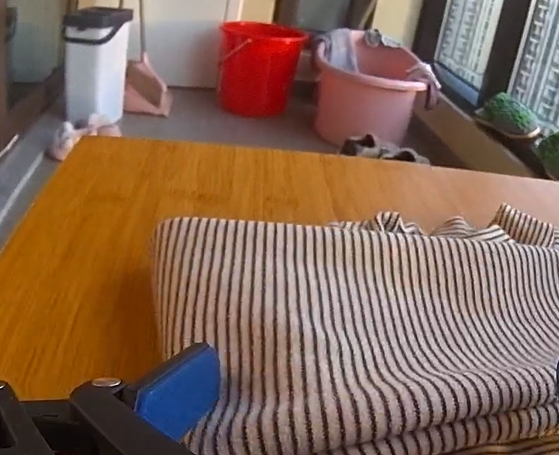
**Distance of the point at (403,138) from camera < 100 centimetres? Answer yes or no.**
no

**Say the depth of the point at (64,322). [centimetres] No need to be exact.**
21 centimetres

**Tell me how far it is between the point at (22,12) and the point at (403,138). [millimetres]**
1545 millimetres

